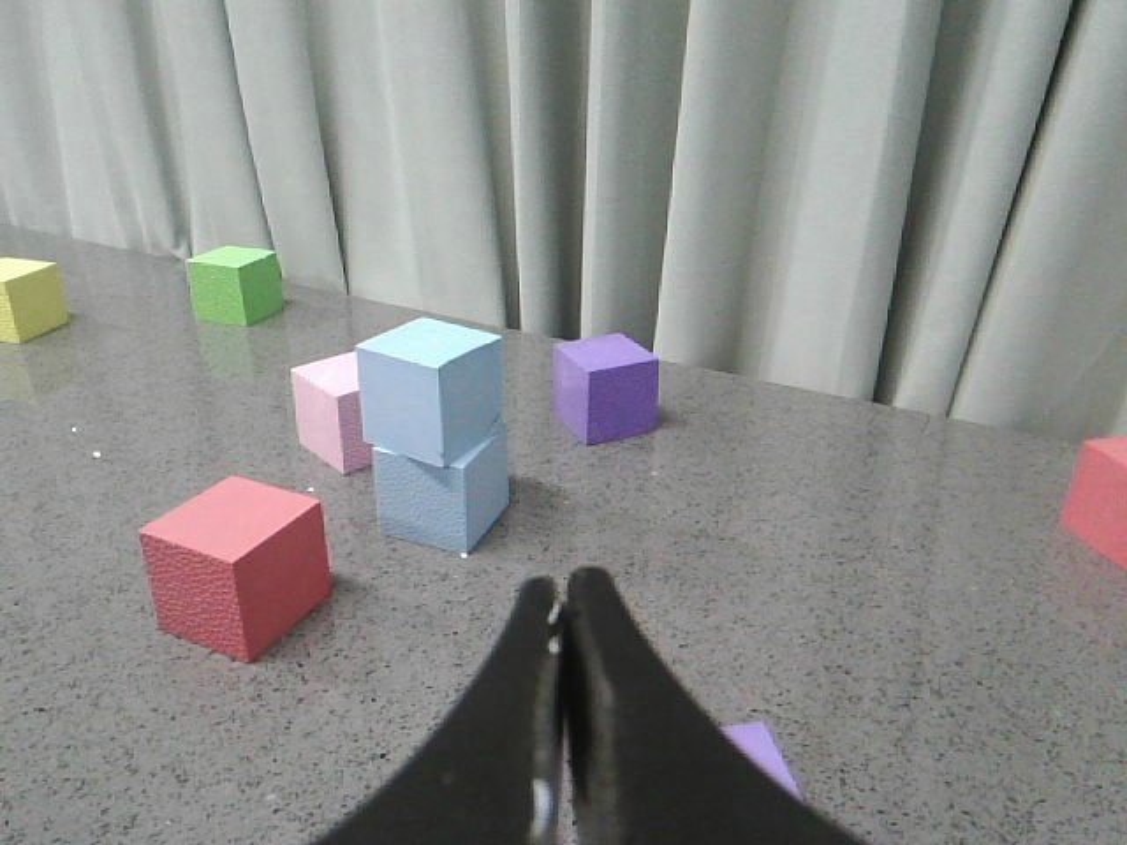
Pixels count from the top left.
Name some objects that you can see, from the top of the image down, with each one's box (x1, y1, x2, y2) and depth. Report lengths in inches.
1. green cube: [188, 246, 284, 326]; 32.8 in
2. light blue cube: [356, 319, 504, 467]; 18.3 in
3. purple cube: [553, 334, 659, 445]; 24.6 in
4. pink cube: [291, 352, 372, 474]; 22.7 in
5. light blue cube: [373, 426, 509, 553]; 19.7 in
6. pink cube: [1062, 437, 1127, 567]; 20.7 in
7. pink cube: [141, 477, 331, 662]; 16.0 in

